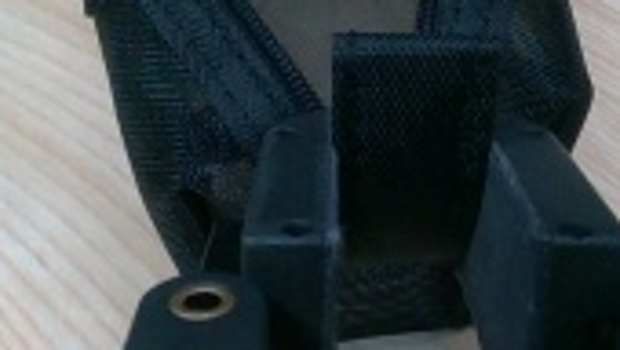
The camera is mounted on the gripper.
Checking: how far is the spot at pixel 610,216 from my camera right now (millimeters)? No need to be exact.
77 millimeters
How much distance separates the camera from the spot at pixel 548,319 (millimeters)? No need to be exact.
76 millimeters
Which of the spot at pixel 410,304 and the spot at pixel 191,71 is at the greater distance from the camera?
The spot at pixel 410,304
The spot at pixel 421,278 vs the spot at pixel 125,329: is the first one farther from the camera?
No
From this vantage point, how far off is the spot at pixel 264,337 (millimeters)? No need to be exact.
68 millimeters
